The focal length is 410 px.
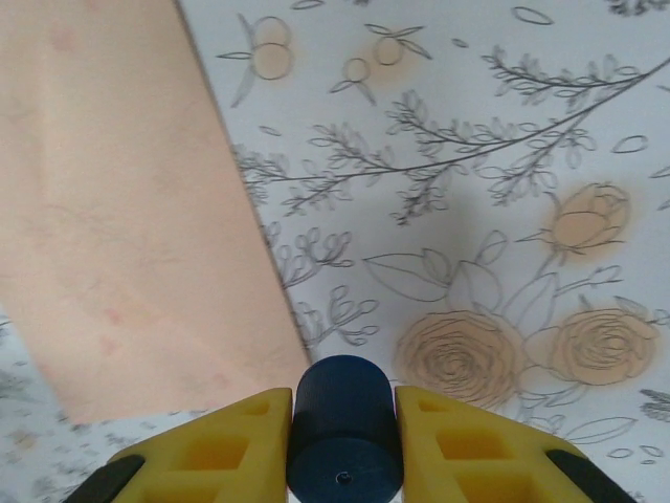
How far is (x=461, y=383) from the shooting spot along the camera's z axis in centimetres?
13.0

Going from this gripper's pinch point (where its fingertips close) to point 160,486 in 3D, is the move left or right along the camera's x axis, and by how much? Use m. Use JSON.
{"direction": "left", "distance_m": 0.027}

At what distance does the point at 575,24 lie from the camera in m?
0.092

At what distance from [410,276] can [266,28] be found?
0.253 ft

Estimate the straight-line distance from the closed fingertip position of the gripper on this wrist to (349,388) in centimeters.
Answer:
0.6

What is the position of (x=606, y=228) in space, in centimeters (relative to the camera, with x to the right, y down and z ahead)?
(7.0, -0.6, 10.6)

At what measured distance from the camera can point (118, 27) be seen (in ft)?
0.358

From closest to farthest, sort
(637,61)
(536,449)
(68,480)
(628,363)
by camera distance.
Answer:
1. (536,449)
2. (637,61)
3. (628,363)
4. (68,480)

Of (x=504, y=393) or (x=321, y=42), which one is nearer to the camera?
(x=321, y=42)

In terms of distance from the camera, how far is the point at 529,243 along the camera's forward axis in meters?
0.111

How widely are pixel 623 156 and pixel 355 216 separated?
0.069 m

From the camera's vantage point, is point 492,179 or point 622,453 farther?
point 622,453

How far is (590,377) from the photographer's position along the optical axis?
12.1 centimetres

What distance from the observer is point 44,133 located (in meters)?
0.124

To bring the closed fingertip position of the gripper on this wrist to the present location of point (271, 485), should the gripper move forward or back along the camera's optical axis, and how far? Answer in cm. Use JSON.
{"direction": "back", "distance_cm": 2.9}

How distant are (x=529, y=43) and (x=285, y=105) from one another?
61 millimetres

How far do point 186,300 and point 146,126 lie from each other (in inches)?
2.20

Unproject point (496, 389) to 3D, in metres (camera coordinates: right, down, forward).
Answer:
(0.050, 0.044, 0.128)

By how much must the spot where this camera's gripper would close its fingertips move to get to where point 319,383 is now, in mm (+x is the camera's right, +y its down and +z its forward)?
(-5, -5, 2)

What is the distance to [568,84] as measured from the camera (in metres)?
0.096

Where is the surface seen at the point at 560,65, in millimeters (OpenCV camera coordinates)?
(52, -43, 95)

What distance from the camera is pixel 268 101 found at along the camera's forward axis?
11.0 centimetres

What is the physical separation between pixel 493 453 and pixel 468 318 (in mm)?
54

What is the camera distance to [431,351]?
0.128 m

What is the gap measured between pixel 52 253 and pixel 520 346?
0.156m

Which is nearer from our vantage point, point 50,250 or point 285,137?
point 285,137

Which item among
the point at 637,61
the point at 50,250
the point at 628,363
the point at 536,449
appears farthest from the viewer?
the point at 50,250
